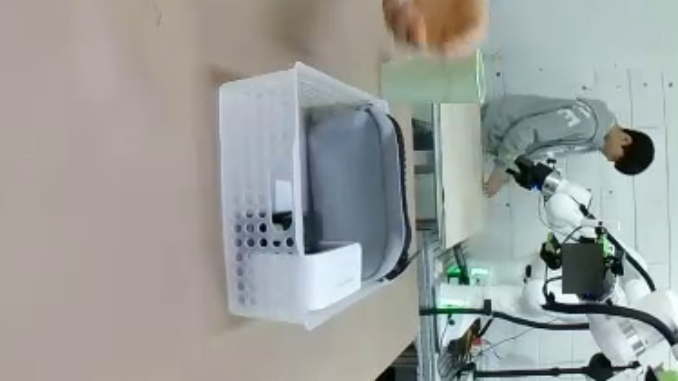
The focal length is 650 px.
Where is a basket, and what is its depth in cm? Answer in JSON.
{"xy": [256, 176], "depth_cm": 51.8}
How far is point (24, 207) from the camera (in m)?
0.310
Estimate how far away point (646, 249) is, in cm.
384.5
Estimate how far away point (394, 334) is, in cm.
108.0
